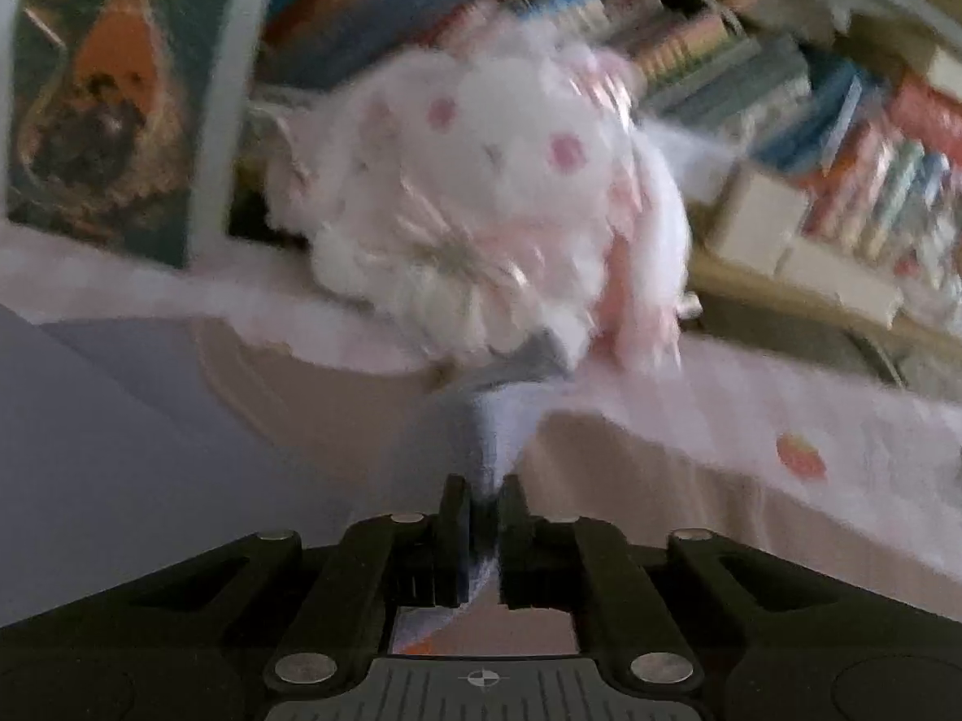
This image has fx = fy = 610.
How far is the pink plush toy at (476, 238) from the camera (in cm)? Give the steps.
Real size: about 15.9 cm
Endpoints: (470, 358), (487, 32)
Size in the image = sqrt((487 - 470)^2 + (358 - 32)^2) = 326 px
Distance from the camera = focal length * real size / size in the image = 610 * 15.9 / 326 = 29.8 cm
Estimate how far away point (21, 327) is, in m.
0.21
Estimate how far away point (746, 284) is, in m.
0.40
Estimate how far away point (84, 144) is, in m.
0.28
